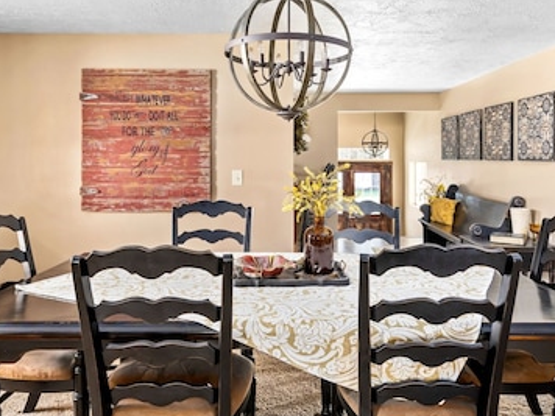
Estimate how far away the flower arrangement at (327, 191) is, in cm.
228.1
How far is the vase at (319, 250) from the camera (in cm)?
224.8
